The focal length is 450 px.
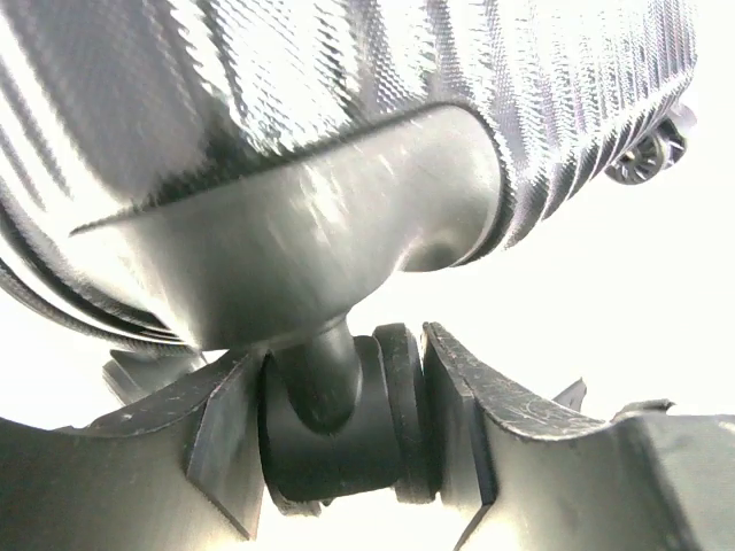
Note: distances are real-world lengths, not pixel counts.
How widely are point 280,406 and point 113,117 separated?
69 millimetres

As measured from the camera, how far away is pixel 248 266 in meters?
0.07

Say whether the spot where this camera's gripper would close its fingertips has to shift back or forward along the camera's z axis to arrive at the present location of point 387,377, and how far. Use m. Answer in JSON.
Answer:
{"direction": "back", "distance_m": 0.042}

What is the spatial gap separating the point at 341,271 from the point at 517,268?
18.67 inches

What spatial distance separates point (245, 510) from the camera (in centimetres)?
9.5

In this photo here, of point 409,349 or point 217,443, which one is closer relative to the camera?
point 217,443

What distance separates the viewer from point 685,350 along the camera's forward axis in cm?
67.7

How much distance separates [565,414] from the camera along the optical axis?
0.231 ft

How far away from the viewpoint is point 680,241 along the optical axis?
647 millimetres

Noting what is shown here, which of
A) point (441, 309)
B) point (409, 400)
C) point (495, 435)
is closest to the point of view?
point (495, 435)

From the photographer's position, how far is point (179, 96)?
5.9 centimetres

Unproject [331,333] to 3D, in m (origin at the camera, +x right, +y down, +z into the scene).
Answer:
(-0.009, 0.012, 0.093)

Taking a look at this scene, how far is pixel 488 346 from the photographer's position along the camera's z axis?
0.48m

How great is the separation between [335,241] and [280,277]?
1.0cm

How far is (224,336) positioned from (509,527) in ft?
0.17

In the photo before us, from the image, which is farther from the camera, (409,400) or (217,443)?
(409,400)

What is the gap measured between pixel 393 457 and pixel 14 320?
0.721 ft

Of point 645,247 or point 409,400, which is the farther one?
point 645,247

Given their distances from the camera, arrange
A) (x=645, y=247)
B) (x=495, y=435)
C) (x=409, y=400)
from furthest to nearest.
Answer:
(x=645, y=247), (x=409, y=400), (x=495, y=435)

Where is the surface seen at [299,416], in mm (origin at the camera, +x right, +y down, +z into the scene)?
(-17, 32, 101)

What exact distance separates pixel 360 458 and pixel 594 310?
63.2cm

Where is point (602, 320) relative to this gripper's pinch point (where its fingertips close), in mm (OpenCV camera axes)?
(348, 49, 509)

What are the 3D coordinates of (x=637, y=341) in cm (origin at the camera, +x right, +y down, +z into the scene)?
(44.6, 10.9, 74.0)

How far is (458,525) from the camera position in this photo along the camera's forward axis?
0.272ft

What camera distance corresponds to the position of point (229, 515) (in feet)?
0.28

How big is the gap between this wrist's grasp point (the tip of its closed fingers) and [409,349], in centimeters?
3.9

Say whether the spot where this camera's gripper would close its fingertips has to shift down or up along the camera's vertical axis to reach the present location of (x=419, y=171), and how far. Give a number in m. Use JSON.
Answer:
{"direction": "up", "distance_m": 0.036}
